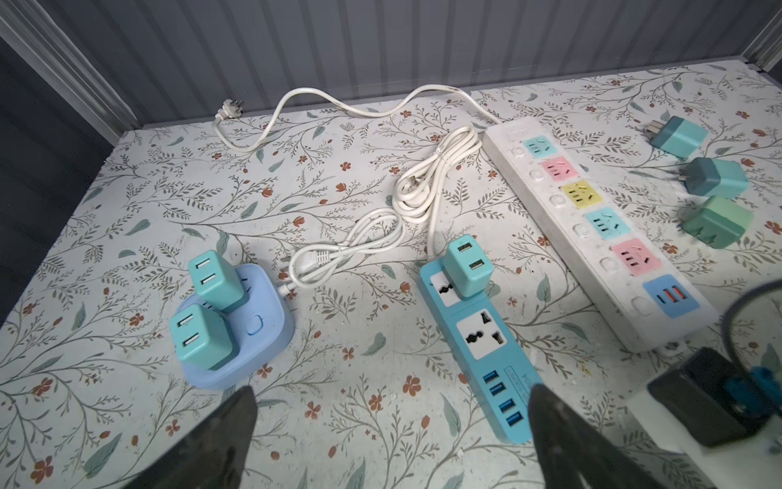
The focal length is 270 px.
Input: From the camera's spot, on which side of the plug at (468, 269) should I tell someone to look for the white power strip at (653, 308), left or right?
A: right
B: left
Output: A
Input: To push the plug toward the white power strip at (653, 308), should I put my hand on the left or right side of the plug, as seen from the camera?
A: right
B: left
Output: B
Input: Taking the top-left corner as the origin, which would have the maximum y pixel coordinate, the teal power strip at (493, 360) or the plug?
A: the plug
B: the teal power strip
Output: B
